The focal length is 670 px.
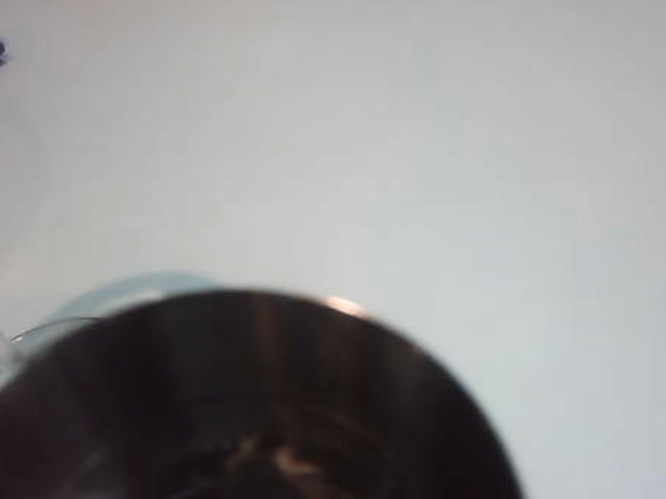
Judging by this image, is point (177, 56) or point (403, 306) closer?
point (403, 306)

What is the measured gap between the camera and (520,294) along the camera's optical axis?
8.51 inches

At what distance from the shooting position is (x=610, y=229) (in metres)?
0.230

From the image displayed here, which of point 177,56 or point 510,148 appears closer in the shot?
point 510,148

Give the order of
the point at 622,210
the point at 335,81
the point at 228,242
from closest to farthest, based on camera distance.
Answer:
1. the point at 622,210
2. the point at 228,242
3. the point at 335,81

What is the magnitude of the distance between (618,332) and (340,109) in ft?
0.536

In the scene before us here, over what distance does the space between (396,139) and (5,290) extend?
16.6cm

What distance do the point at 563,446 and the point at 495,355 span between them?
0.113 ft

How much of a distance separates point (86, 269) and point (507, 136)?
0.573 ft

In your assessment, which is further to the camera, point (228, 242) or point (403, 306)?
point (228, 242)

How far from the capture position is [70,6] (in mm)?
442

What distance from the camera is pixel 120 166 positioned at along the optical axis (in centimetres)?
30.5

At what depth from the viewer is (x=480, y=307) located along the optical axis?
215 millimetres

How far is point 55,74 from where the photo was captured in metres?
0.379

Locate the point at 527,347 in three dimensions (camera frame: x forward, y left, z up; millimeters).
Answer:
(201, -59, -30)

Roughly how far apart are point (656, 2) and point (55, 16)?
1.140ft

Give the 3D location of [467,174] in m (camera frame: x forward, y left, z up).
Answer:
(0.263, -0.053, 0.029)

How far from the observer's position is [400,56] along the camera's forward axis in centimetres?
33.5

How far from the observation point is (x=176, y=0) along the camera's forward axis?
425 millimetres

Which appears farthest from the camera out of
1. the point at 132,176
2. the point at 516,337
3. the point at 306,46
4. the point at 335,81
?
the point at 306,46

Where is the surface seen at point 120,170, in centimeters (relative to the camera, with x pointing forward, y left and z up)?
(30.3, 9.4, 3.5)

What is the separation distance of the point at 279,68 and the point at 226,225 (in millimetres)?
115

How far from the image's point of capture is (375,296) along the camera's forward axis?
0.226m
